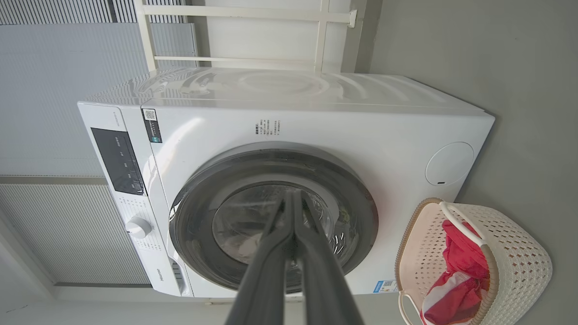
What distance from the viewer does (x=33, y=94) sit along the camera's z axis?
3.379 ft

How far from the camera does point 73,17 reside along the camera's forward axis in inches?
34.90

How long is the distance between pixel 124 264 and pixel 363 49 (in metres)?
1.932

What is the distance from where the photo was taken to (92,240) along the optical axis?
146.0cm

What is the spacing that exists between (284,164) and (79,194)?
4.841 ft

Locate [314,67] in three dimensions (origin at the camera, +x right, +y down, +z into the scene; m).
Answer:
(0.114, -0.422, 1.048)

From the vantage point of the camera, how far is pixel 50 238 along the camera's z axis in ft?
4.722

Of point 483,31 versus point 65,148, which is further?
point 65,148

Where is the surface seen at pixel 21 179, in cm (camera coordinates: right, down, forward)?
(-151.2, 10.0, 124.7)

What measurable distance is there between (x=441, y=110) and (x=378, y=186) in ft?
0.613

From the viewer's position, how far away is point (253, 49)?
1.033m

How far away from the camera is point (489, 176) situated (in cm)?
45.9

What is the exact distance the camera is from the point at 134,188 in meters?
0.495

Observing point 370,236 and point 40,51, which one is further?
point 40,51

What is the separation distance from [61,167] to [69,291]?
1.069 m

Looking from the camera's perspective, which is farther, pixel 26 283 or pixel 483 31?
pixel 26 283

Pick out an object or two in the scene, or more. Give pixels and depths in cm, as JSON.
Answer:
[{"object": "pale ribbed wall", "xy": [49, 42], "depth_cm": 92.2}, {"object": "basket", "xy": [519, 256], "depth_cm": 33.8}]

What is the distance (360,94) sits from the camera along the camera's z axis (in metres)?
0.509
